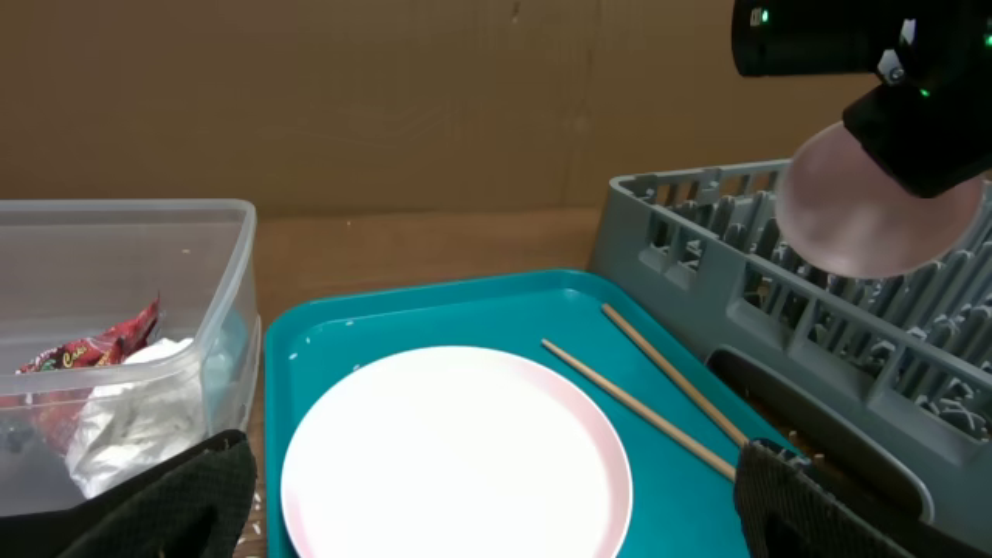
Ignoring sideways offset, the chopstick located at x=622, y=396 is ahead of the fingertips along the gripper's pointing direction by 212 mm.
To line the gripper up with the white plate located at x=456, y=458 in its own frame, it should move 24 mm left and 153 mm down.
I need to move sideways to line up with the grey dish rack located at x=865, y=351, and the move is 224 mm right.
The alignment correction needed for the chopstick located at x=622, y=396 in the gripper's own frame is 88 mm right and 156 mm down.
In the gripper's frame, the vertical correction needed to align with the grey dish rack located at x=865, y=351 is 99 mm down.
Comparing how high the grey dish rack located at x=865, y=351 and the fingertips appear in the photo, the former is higher.
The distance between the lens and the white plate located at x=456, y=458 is 298 mm.
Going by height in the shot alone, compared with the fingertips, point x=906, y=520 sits lower.
